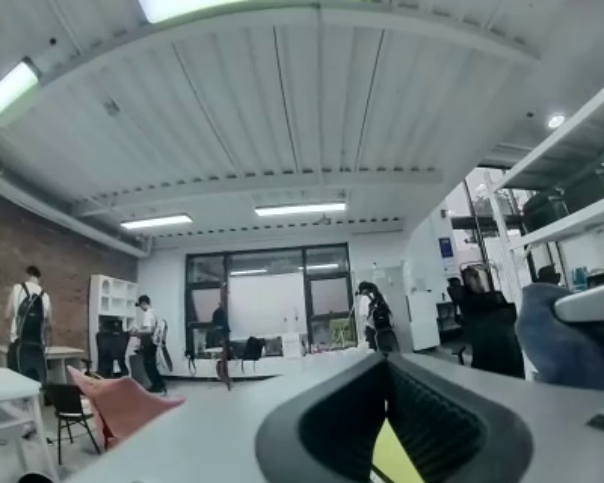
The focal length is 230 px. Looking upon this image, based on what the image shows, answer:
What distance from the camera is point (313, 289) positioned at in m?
4.736

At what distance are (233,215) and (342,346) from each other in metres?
3.220

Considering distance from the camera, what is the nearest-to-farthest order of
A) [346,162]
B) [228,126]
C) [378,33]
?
[378,33] → [228,126] → [346,162]

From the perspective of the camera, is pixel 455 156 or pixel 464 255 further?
pixel 464 255

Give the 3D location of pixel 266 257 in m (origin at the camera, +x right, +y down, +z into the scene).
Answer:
(-0.757, 0.334, 5.028)

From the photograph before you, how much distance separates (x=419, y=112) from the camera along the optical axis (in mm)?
1844

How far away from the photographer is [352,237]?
15.513 feet

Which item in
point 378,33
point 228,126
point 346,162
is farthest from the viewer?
point 346,162

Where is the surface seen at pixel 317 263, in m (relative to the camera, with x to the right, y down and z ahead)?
(0.323, 0.463, 4.872)

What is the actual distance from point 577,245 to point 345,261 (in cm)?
545.8

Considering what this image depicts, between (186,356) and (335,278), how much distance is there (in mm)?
3430

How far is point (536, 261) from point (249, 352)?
24.782 feet

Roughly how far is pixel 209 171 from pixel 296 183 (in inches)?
43.46

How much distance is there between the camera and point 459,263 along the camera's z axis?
426.3cm

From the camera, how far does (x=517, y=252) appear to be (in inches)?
168.33

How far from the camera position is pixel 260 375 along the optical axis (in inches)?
160.16

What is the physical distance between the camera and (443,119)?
1.871 meters

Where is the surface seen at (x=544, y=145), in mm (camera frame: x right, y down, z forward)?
(1251, -555, 720)

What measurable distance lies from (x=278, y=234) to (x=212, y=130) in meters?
2.881

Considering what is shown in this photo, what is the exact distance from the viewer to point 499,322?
56.61 inches

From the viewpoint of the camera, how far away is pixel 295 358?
150.59 inches

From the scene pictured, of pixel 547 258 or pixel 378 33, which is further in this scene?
pixel 547 258

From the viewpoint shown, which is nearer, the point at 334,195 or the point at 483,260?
the point at 334,195
